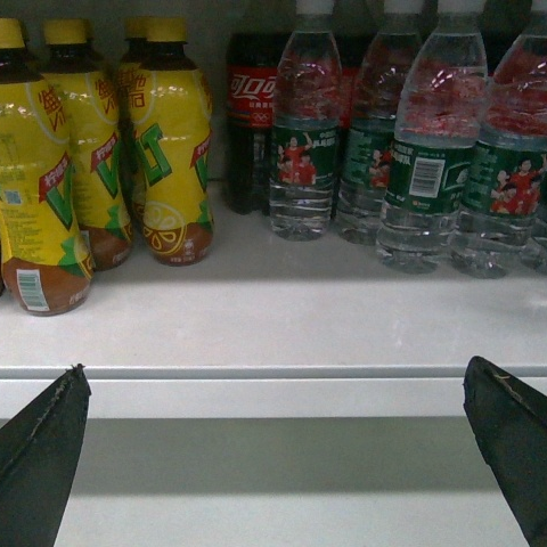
Sighting down the gripper, is the dark cola bottle near (256, 46) within 2.5 cm of that line?
A) Yes
B) No
B
Would the hand remain short of the dark cola bottle near (256, 46) following a 29 cm forward move along its axis?
A) No
B) Yes
B
